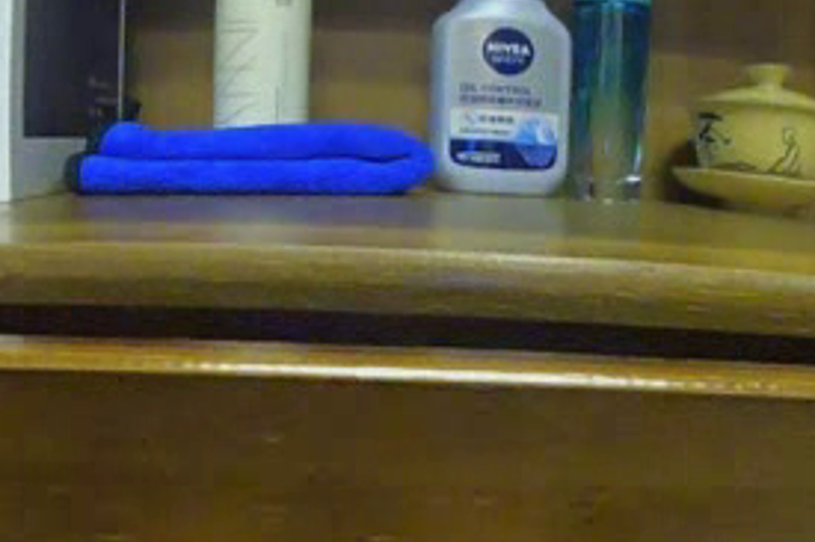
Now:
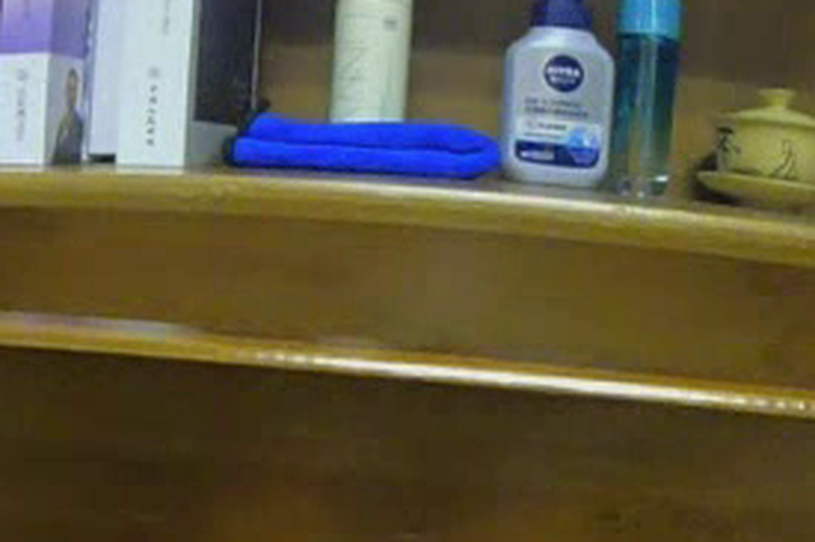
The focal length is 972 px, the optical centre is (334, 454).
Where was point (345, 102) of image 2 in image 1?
[231, 99]
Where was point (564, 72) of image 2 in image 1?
[508, 50]
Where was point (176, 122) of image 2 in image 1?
out of view
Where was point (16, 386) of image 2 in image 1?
moved
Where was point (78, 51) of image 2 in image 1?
out of view
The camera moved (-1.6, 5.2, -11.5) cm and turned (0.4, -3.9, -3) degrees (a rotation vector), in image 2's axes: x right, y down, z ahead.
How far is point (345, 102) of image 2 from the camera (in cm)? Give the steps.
Same point in image 1: (231, 99)
Lens distortion: too large to triangulate
Depth ≈ 52.0 cm
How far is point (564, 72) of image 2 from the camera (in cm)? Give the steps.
Same point in image 1: (508, 50)
Lens distortion: too large to triangulate
Depth ≈ 49.4 cm
